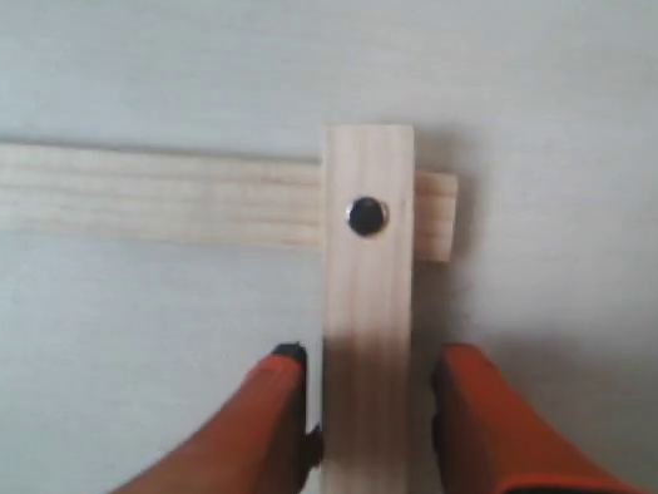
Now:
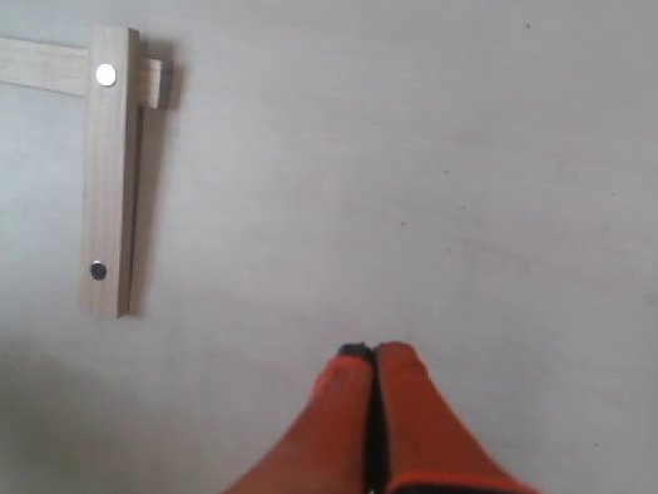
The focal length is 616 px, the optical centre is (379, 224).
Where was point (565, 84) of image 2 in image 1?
out of view
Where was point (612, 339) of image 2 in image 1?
out of view
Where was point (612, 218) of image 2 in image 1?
out of view
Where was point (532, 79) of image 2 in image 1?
out of view
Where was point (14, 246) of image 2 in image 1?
out of view
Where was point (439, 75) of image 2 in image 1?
out of view
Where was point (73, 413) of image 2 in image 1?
out of view
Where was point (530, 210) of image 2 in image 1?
out of view
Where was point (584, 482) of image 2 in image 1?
out of view
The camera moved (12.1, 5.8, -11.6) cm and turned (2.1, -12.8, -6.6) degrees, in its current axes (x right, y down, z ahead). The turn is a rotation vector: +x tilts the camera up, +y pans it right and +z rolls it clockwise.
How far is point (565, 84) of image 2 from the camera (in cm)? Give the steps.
Same point in image 1: out of view, so can't triangulate
Depth by eye ≈ 20.5 cm
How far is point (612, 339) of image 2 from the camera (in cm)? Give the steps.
Same point in image 1: out of view, so can't triangulate
Depth by eye ≈ 20.5 cm
